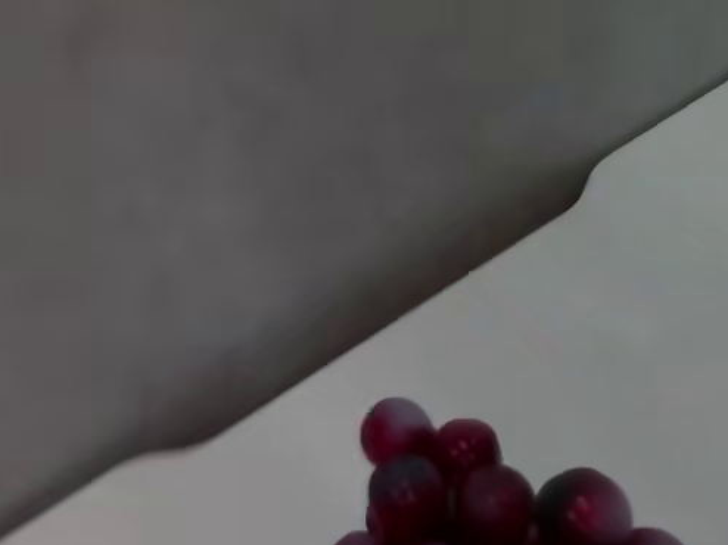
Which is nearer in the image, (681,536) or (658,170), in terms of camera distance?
(681,536)

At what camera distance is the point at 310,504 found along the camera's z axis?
20.60 inches

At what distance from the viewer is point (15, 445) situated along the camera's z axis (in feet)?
1.71

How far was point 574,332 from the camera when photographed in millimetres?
574

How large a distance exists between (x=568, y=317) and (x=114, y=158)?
0.988 ft

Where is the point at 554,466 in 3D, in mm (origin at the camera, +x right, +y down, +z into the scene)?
(107, 109, 510)

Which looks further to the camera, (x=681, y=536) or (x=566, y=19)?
(x=566, y=19)

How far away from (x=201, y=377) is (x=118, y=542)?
4.22 inches

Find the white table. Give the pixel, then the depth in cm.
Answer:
(697, 336), 55.5 cm

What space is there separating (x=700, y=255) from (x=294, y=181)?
0.28 m

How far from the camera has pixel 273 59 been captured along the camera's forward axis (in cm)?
47.5

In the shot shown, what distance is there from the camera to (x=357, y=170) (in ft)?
1.81

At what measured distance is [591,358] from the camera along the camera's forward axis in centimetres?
55.7

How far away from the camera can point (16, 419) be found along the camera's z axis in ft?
1.68

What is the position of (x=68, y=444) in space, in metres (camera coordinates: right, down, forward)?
(-0.176, 0.102, 0.541)

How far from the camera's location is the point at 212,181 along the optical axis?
498 mm

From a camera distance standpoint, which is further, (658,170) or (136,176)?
(658,170)

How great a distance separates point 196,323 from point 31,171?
0.15 m
